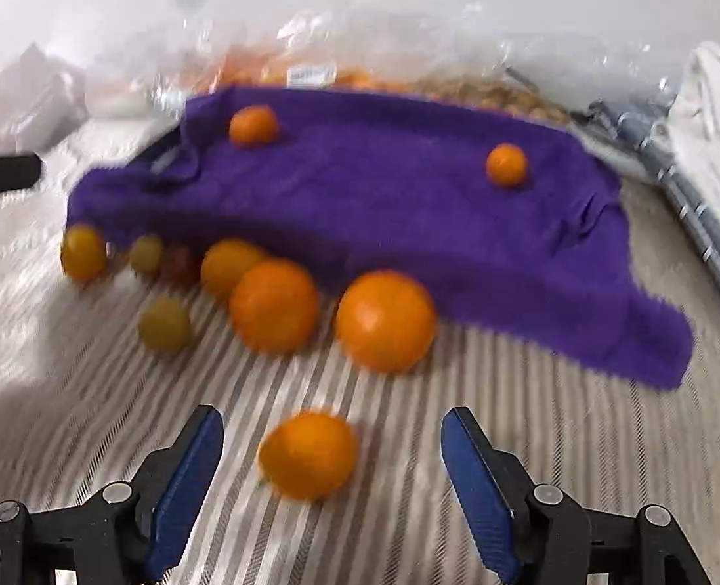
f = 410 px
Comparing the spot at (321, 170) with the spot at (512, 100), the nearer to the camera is the spot at (321, 170).
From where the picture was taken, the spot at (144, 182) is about 24.5 cm away.
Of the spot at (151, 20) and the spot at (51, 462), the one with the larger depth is the spot at (151, 20).
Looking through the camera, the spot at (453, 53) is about 35.8 cm away.
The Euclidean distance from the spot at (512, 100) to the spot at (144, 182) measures 35.3 cm.
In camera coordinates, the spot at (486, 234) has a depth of 23.6 cm.
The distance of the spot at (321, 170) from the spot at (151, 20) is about 45.2 cm.
